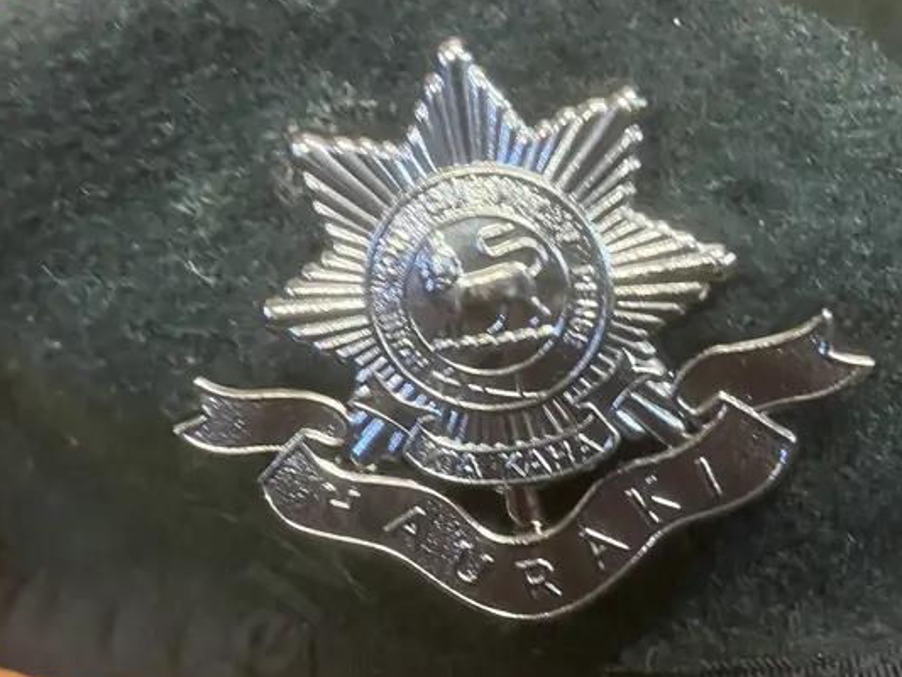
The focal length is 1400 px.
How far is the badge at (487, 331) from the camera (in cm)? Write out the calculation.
Edges: (296, 141), (652, 551)
True span ≈ 4.3 cm
Span in the image = √((652 − 296)² + (551 − 141)²) = 543 px
Depth = focal length × true span ÷ span in the image = 1400 × 4.3 ÷ 543 = 11.1 cm
